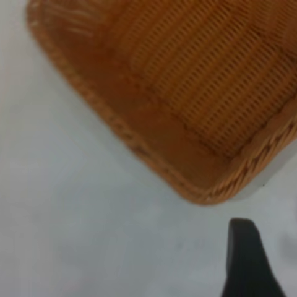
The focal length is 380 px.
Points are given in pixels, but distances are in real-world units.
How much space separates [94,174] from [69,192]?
0.130 feet

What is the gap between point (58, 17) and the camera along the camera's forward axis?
42.0cm

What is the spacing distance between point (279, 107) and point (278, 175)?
0.222 ft

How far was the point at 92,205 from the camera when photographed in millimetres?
448

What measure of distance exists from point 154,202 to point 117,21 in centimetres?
21.7

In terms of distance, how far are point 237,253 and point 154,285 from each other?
329 millimetres

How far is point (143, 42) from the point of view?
440mm

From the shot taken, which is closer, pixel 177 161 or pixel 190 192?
pixel 190 192

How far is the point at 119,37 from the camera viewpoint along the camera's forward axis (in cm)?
45.1

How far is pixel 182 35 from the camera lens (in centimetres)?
42.4

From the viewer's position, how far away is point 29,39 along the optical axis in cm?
51.5

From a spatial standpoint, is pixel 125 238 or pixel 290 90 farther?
pixel 125 238

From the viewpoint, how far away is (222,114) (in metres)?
0.396

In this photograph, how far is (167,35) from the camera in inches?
16.94

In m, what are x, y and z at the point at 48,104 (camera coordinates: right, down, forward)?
(-0.128, -0.056, 0.490)

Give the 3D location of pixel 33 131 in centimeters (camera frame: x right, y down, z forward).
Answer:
(-14.7, -2.3, 49.4)

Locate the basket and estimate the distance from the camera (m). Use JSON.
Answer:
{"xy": [211, 93], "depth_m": 0.402}

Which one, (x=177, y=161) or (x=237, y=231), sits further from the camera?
(x=177, y=161)
